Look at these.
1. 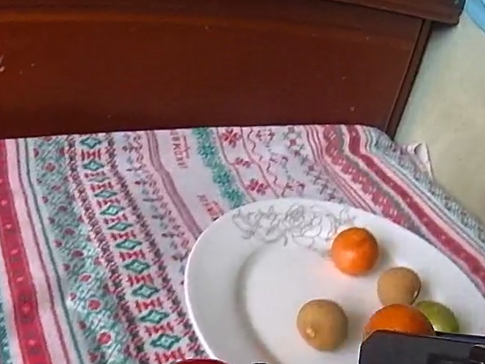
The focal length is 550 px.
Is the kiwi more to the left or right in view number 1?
right
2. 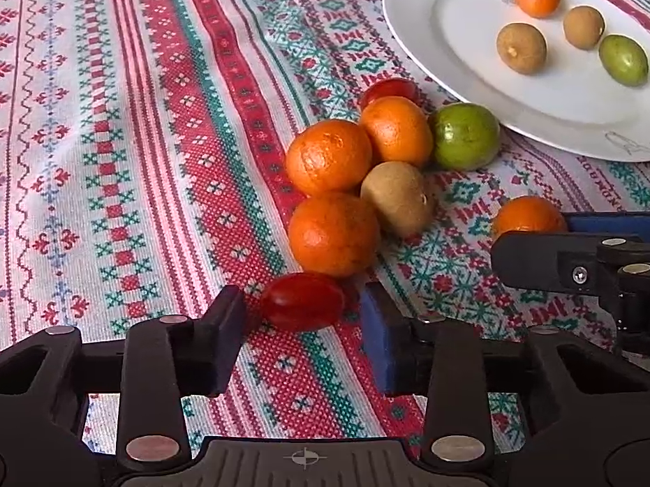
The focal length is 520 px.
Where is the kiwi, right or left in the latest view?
right
